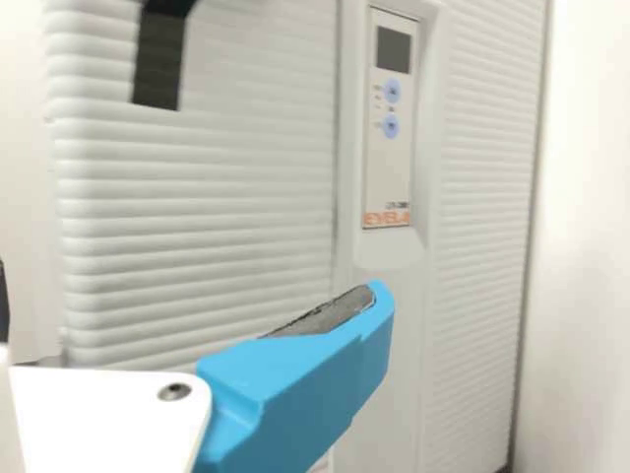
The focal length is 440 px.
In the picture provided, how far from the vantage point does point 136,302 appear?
173 millimetres

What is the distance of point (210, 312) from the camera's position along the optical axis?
189 mm

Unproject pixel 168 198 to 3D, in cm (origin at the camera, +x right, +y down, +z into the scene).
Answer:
(-5.7, -1.5, 17.4)

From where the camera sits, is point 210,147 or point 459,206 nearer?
point 210,147

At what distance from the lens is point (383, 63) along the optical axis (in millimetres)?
219

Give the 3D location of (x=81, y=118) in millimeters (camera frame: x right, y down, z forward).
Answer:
(-82, -41, 157)

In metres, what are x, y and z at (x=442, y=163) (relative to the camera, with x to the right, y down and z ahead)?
(0.070, -0.040, 0.244)

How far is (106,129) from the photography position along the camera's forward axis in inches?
6.34

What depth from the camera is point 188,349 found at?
0.610ft

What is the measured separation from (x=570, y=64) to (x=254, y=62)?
0.209 metres

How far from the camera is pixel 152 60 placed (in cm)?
16.5

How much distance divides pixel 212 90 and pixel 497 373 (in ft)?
0.831

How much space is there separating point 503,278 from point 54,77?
0.264 meters

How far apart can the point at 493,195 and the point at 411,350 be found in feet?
0.348

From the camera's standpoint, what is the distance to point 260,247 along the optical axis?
197mm

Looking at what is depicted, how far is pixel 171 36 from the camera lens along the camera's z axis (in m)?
0.167

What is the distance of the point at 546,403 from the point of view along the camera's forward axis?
0.312 meters

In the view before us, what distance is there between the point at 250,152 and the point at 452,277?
0.469 ft

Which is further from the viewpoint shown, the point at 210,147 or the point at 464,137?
the point at 464,137

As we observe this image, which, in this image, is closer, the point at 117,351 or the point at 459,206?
the point at 117,351
